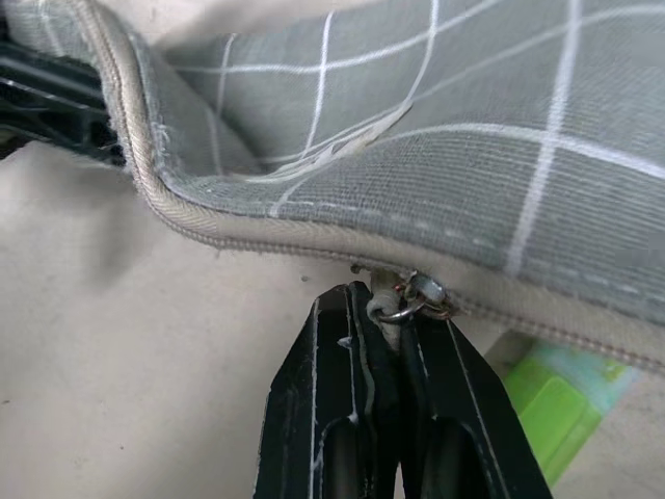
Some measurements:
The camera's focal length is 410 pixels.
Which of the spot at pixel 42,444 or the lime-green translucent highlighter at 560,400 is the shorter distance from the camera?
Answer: the lime-green translucent highlighter at 560,400
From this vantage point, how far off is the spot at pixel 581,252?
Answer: roughly 2.2 in
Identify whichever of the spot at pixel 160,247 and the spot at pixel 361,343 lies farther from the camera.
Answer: the spot at pixel 160,247
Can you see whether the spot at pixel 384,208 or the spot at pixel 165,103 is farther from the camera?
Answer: the spot at pixel 165,103
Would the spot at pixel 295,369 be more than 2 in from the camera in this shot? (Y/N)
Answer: Y
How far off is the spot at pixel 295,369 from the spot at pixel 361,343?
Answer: roughly 0.4 in
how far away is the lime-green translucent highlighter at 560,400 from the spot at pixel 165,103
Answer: roughly 5.0 in
